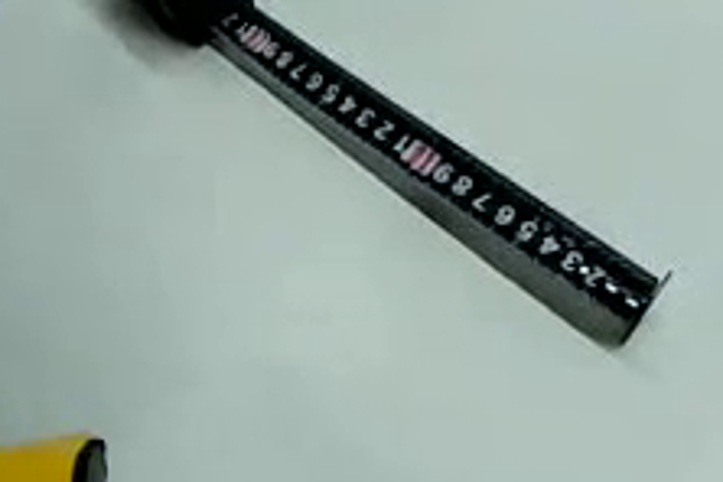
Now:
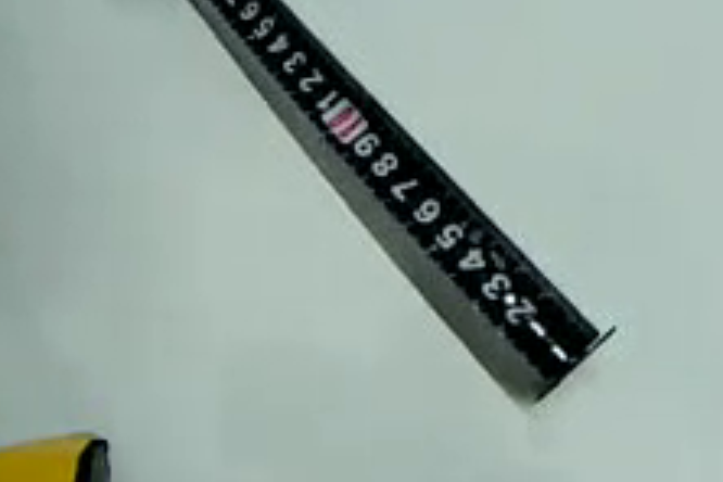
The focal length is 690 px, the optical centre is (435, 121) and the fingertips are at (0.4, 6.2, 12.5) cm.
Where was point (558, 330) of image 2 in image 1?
[627, 285]
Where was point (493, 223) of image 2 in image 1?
[559, 214]
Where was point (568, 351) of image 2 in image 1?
[637, 299]
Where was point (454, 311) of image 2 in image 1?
[541, 285]
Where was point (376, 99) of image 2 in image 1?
[442, 134]
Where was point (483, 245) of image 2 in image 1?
[555, 232]
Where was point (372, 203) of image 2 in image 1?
[460, 217]
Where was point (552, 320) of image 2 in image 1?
[621, 278]
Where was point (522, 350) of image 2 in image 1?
[605, 304]
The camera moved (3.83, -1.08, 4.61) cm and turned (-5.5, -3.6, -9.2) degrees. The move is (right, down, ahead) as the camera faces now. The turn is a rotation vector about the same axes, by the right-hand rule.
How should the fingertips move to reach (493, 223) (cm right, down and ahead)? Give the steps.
In image 1: (559, 214)
Lens distortion: small
Without the rotation = (559, 214) rotated by (5.5, 3.6, 9.2) degrees = (591, 170)
Shift in x = 591 - 493 = 98 px
Pixels from centre = 591 - 435 = 156 px
Depth = (focal length * move right - pixels from centre * move ahead) / shift = (690 * 3.83 - 156 * 4.61) / 98 = (2642.7 - 719.16) / 98 = 1923.54 / 98 = 19.6 cm
Right of the camera = (x - centre x) * depth / focal length = (493 - 435) * 19.6 / 690 = 1.6 cm
Down from the camera = (y - centre y) * depth / focal length = (223 - 121) * 19.6 / 690 = 2.9 cm
From the fingertips = (right, down, depth) - fingertips = (1.6, 2.9, 19.6) - (0.4, 6.2, 12.5) = (1.2, -3.3, 7.1) cm
Between the fingers? no
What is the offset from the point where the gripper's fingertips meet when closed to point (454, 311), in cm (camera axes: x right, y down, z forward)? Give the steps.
In image 1: (541, 285)
Lens distortion: small
Without the rotation = (541, 285) rotated by (5.5, 3.6, 9.2) degrees = (561, 236)
Shift in x = 561 - 454 = 107 px
Pixels from centre = 561 - 435 = 126 px
Depth = (focal length * move right - pixels from centre * move ahead) / shift = (690 * 3.83 - 126 * 4.61) / 107 = (2642.7 - 580.86) / 107 = 2061.84 / 107 = 19.3 cm
Right of the camera = (x - centre x) * depth / focal length = (454 - 435) * 19.3 / 690 = 0.5 cm
Down from the camera = (y - centre y) * depth / focal length = (311 - 121) * 19.3 / 690 = 5.3 cm
From the fingertips = (right, down, depth) - fingertips = (0.5, 5.3, 19.3) - (0.4, 6.2, 12.5) = (0.1, -0.9, 6.8) cm
Between the fingers? no
